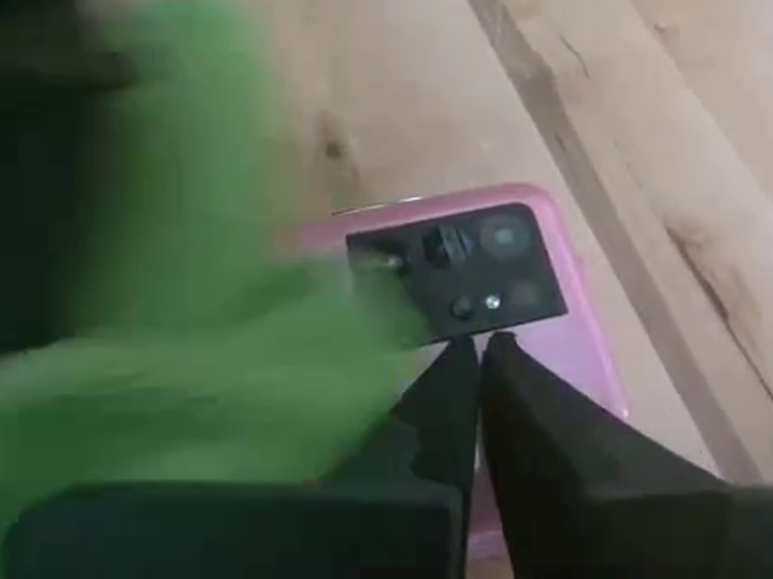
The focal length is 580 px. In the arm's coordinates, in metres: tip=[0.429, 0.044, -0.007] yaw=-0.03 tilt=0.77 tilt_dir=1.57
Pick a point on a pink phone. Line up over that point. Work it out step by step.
Pink phone: at (515, 321)
Going straight down, the gripper lands at: (476, 360)
Error right in the picture ≈ 0.007 m
Error up in the picture ≈ 0.004 m
Picture right, in the arm's axes = (cos(yaw), sin(yaw)) = (cos(-0.03), sin(-0.03)) = (1.000, -0.030)
Picture up, in the arm's axes = (-sin(yaw), cos(yaw)) = (0.030, 1.000)
Move = error right × picture right + error up × picture up = 0.007 × (1.000, -0.030) + 0.004 × (0.030, 1.000) = (0.007, 0.004) m
New position = tip + move = (0.429, 0.044) + (0.007, 0.004) = (0.436, 0.048) m
Distance to move = √(0.007² + 0.004²) = 0.008 m
Lined up before the move (within 0.02 m)? 0.008 < 0.02, so yes
